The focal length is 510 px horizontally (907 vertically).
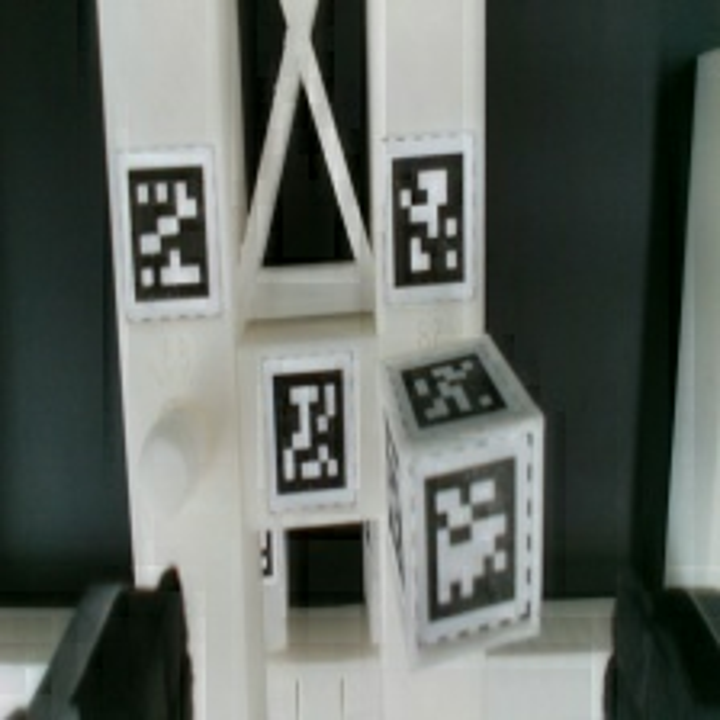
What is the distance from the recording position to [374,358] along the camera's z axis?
0.143 metres

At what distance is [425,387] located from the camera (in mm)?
121

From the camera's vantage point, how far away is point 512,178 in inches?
9.32

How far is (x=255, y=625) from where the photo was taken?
0.530 feet

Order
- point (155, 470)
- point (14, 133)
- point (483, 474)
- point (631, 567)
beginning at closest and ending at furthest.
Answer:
point (483, 474)
point (155, 470)
point (14, 133)
point (631, 567)

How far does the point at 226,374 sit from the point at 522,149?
157 millimetres

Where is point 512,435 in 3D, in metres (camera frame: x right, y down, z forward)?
(0.031, 0.010, 0.106)

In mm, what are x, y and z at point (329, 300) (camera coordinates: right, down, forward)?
(-10, -9, 149)

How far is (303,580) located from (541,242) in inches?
5.77

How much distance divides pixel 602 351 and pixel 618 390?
0.014 meters

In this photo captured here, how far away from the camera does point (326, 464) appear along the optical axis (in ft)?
0.479

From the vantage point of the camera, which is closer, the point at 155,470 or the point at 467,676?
the point at 155,470

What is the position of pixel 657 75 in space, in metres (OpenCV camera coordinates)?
(0.135, -0.072, 0.235)

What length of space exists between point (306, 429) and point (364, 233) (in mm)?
36

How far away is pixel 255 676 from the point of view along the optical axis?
6.29 inches

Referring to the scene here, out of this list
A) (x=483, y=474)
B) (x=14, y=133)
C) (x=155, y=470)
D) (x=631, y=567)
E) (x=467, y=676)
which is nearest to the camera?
(x=483, y=474)

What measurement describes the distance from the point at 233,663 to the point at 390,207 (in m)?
0.087

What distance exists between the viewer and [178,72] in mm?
134

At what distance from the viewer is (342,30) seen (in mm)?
225

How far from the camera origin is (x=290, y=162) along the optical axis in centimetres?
23.0

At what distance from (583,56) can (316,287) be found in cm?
15.6

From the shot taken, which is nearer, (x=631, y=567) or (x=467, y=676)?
(x=467, y=676)

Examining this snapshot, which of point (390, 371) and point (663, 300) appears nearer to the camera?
point (390, 371)
